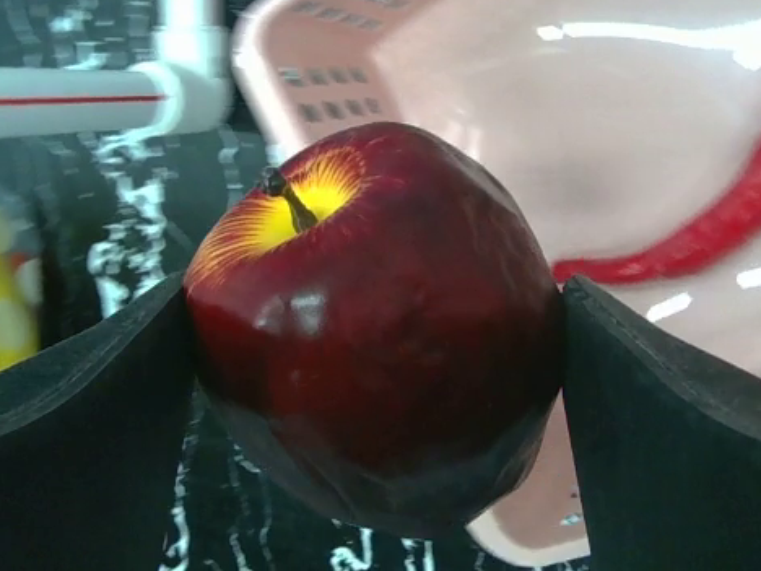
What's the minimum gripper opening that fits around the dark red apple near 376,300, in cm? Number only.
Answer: 6.5
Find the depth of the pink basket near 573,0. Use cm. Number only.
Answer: 27.6
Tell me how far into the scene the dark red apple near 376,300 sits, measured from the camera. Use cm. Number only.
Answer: 11.1
